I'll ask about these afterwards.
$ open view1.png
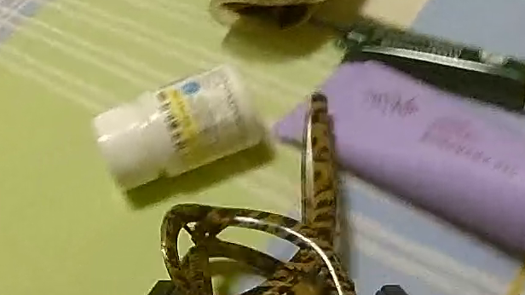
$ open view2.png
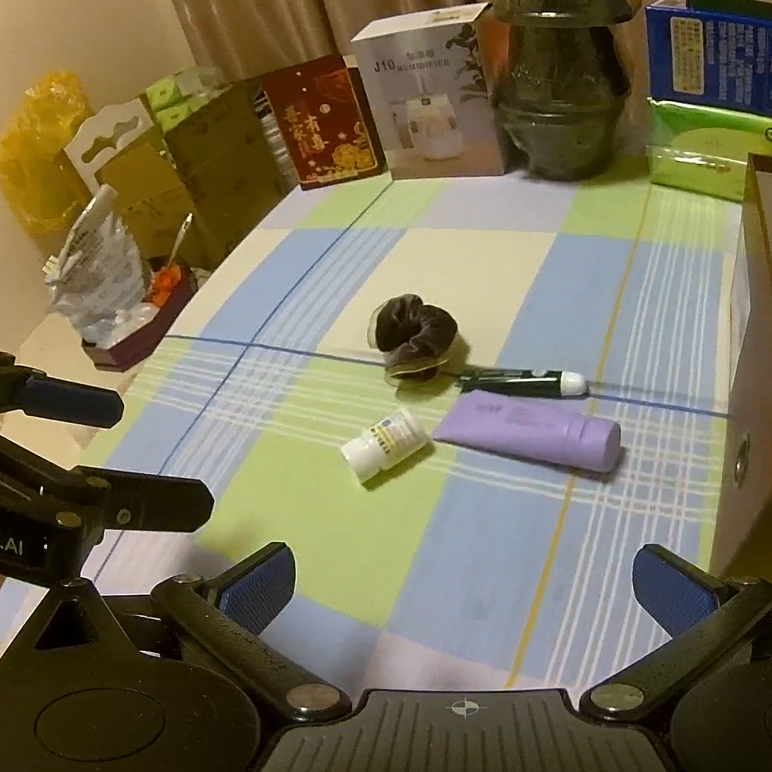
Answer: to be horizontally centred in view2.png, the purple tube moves left.
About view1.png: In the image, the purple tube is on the right.
